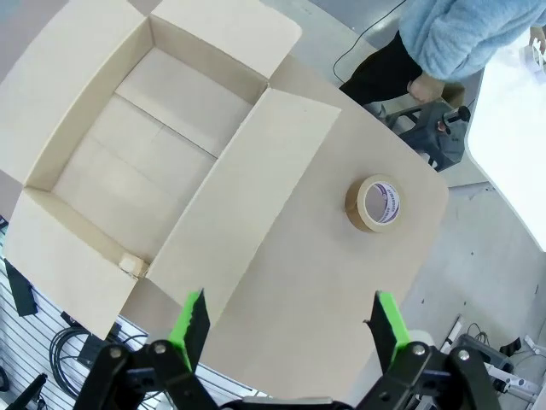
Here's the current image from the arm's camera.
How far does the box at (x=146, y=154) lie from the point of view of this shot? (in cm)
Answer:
49.9 cm.
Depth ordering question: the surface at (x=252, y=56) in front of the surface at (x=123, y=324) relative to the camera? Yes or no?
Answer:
Yes.
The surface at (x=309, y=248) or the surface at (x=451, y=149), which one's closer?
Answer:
The surface at (x=309, y=248).
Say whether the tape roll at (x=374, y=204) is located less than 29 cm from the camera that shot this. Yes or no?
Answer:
No.
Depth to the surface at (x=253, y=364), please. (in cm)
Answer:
52.5 cm.
